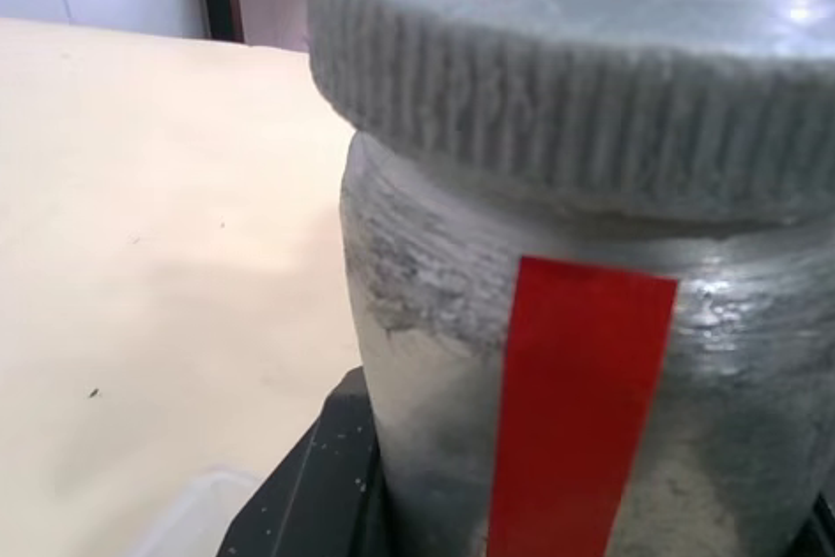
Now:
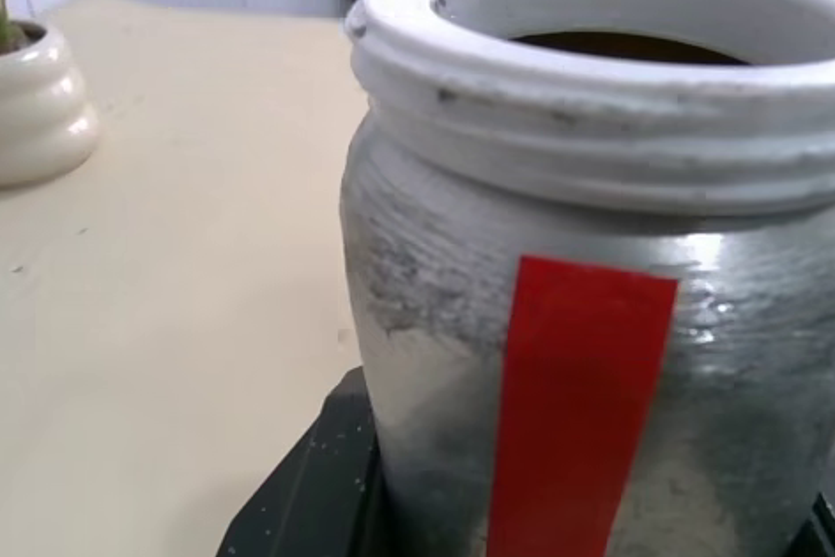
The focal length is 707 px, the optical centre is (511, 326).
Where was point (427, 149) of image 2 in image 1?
moved
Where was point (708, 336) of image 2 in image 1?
moved
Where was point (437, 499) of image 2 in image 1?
on the gripper
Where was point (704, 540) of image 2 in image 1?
on the gripper
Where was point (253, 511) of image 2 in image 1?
on the gripper
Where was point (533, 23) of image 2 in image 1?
out of view
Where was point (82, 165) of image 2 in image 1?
out of view
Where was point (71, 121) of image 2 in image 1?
out of view
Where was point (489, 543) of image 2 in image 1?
on the gripper
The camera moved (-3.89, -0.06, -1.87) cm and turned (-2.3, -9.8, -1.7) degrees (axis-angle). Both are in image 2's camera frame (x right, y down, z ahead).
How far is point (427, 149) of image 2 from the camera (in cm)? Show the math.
In image 1: it moved, so can't triangulate
Depth ≈ 5.3 cm
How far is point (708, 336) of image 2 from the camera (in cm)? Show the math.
In image 1: it moved, so can't triangulate
Depth ≈ 5.2 cm
